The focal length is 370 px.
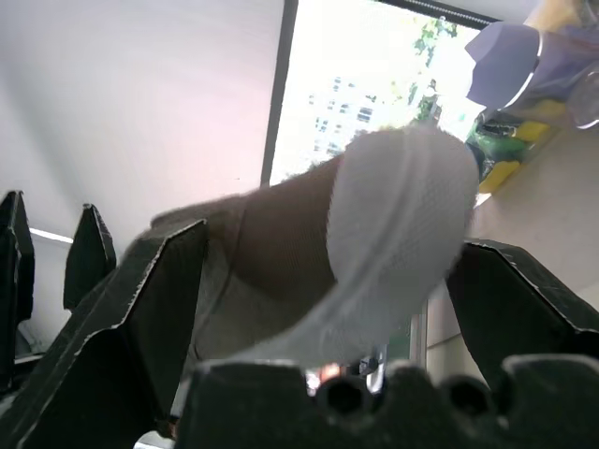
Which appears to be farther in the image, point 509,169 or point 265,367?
point 509,169

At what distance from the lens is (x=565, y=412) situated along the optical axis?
0.158ft

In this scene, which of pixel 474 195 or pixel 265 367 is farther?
pixel 474 195

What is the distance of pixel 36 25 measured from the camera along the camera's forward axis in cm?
77.6

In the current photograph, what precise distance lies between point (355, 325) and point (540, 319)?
0.111ft

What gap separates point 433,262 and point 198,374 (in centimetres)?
5.0

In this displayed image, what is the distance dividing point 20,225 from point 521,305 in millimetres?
184

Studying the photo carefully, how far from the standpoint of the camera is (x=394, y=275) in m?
0.07

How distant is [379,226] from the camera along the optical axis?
0.07 m

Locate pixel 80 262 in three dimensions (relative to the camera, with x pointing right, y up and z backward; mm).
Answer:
(-109, -20, -185)

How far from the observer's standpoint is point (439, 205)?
2.84 inches

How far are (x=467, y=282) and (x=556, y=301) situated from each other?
0.02 m

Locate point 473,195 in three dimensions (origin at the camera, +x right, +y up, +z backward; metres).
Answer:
(0.037, 0.006, -0.078)

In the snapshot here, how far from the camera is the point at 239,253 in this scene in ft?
0.34

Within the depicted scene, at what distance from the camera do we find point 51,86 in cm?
85.8

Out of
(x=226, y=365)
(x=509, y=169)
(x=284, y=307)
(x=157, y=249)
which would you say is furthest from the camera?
(x=509, y=169)

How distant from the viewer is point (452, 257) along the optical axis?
0.08 meters

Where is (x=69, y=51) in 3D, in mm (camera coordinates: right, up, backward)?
(-499, 375, -798)

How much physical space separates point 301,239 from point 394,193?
2.7cm

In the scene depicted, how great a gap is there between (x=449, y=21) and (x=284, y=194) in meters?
0.82

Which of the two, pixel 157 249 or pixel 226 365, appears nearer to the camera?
pixel 226 365

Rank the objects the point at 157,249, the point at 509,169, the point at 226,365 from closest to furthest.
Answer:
the point at 226,365 < the point at 157,249 < the point at 509,169

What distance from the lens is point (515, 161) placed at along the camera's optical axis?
19.84 inches
